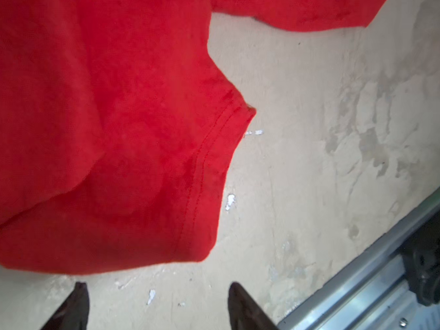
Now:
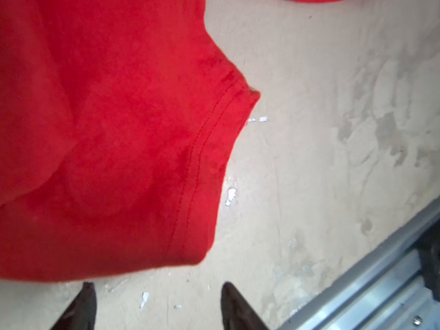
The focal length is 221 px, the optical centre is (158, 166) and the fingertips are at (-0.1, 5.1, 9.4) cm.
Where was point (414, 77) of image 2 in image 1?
[392, 96]
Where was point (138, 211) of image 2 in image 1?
[151, 212]
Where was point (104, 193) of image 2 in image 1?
[122, 195]
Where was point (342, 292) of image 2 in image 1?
[333, 293]
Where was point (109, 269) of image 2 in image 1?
[124, 265]
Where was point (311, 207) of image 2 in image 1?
[302, 213]
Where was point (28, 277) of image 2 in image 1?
[54, 270]
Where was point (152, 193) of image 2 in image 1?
[162, 197]
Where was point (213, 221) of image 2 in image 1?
[215, 224]
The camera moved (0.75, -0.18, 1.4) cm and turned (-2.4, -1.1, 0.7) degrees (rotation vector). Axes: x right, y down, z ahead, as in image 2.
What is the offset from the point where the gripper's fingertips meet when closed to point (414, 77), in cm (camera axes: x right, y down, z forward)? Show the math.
In image 1: (392, 96)
Lens distortion: small
Corrected for the turn = (392, 96) rotated by (2.4, 1.1, -0.7) degrees = (404, 81)
Disparity in x = 404 − 414 = -10 px
Pixels from centre = 404 − 158 = 246 px
Depth = (focal length × move right − pixels from centre × move ahead) ÷ disparity = (221 × 0.75 − 246 × 1.4) ÷ (-10) = (165.75 − 344.4) ÷ (-10) = -178.65 ÷ (-10) = 17.9 cm
Right of the camera ≈ 20.9 cm
Down from the camera ≈ -6.7 cm
From the fingertips = (right, down, depth) − fingertips = (20.9, -6.7, 17.9) − (-0.1, 5.1, 9.4) = (21.0, -11.8, 8.5) cm
If I closed now, would that point be between the fingertips? no
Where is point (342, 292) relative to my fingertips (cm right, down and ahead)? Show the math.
In image 1: (333, 293)
Lens distortion: small
Corrected for the turn = (333, 293) rotated by (2.4, 1.1, -0.7) degrees = (337, 281)
Disparity in y = 281 − 292 = -11 px
Pixels from centre = 281 − 166 = 115 px
Depth = (focal length × move down − pixels from centre × move ahead) ÷ disparity = (221 × (-0.18) − 115 × 1.4) ÷ (-11) = (-39.78 − 161) ÷ (-11) = -200.78 ÷ (-11) = 18.3 cm
Right of the camera ≈ 15.4 cm
Down from the camera ≈ 9.8 cm
From the fingertips = (right, down, depth) − fingertips = (15.4, 9.8, 18.3) − (-0.1, 5.1, 9.4) = (15.5, 4.7, 8.9) cm
If I closed now, would that point be between the fingertips? no
